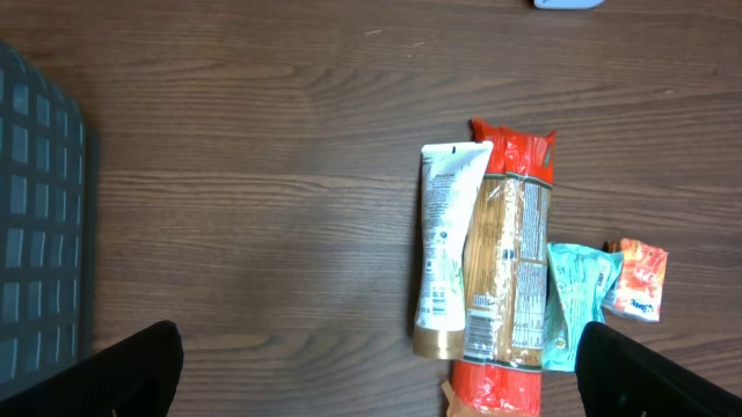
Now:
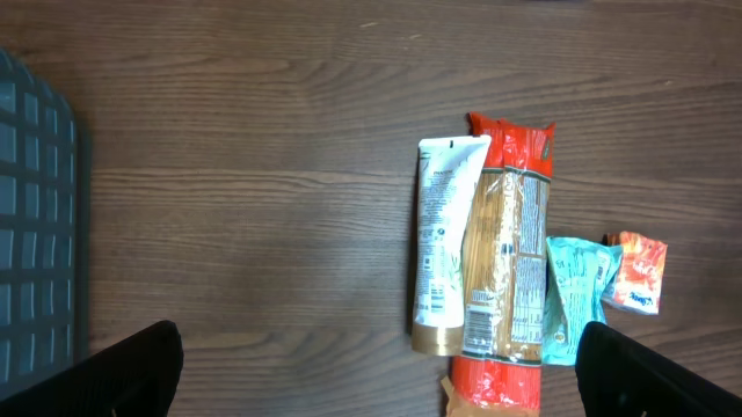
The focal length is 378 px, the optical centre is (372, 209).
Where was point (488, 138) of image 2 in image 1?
[490, 144]
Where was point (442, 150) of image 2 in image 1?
[444, 155]
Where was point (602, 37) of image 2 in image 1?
[603, 46]
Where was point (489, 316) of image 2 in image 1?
[490, 321]
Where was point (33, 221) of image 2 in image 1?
[41, 221]
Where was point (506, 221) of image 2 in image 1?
[507, 227]
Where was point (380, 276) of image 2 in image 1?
[382, 280]
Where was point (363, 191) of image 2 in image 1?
[366, 196]
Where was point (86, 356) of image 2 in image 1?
[89, 355]
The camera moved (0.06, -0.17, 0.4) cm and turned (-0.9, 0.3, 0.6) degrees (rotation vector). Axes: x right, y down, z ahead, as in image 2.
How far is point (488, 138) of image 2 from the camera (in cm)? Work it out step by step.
Match in image 1: (490, 144)
Lens distortion: small
With the camera's turn undone = (490, 144) rotated by (0.9, -0.3, -0.6) degrees = (487, 137)
Shift in x = 487 − 488 = -1 px, too small to triangulate
Depth ≈ 36.6 cm
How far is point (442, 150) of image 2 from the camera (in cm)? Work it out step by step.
Match in image 1: (444, 155)
Lens distortion: small
With the camera's turn undone = (444, 155) rotated by (0.9, -0.3, -0.6) degrees = (442, 148)
Shift in y = 148 − 150 = -2 px, too small to triangulate
Depth ≈ 38.1 cm
